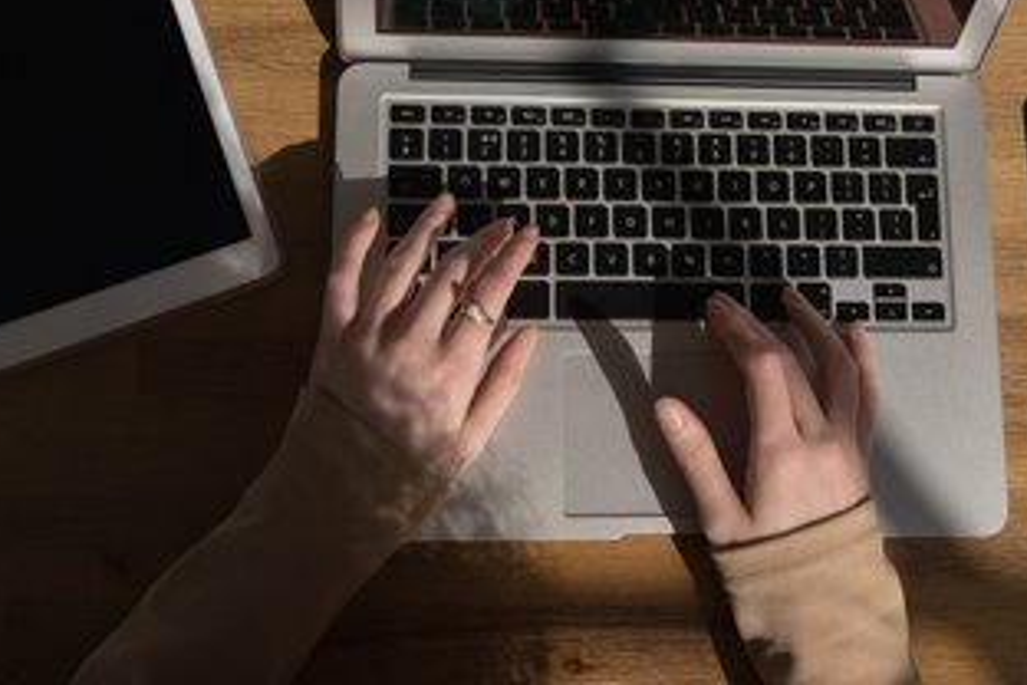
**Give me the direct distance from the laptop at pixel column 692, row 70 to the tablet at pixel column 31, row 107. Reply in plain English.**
The straight-line distance between the laptop at pixel column 692, row 70 and the tablet at pixel column 31, row 107 is 31.5cm.

